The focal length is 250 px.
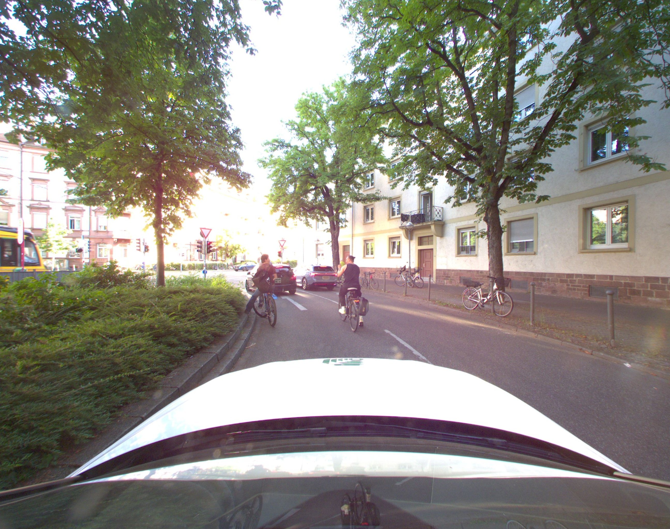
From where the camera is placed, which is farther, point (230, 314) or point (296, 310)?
point (296, 310)

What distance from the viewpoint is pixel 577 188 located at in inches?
375

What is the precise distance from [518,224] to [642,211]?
4.19m

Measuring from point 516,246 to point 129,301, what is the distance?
47.7 ft

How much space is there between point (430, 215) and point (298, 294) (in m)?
11.9

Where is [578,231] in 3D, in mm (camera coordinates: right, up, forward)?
(9016, 1196, 9485)

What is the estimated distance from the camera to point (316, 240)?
23.6 meters

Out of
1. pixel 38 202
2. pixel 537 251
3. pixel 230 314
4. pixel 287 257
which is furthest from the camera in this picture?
pixel 287 257

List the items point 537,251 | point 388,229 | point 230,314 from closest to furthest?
point 230,314, point 537,251, point 388,229

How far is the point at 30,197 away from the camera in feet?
106

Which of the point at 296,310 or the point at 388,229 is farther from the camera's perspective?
the point at 388,229

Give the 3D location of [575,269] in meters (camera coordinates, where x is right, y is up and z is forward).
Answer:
(9.00, -0.26, 9.55)

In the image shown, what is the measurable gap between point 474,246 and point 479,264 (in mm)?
1085

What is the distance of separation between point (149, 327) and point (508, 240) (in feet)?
46.1

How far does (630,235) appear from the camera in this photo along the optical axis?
8024 mm

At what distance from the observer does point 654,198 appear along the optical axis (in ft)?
24.6

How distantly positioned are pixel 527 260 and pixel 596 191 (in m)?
3.44

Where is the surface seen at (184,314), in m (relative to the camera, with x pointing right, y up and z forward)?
(-2.77, -0.90, 4.49)

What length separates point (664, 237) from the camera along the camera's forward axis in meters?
7.32

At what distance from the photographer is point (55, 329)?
11.1 ft

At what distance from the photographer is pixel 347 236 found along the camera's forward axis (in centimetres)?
2430

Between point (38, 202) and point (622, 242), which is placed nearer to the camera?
point (622, 242)

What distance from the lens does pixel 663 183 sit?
24.0 ft
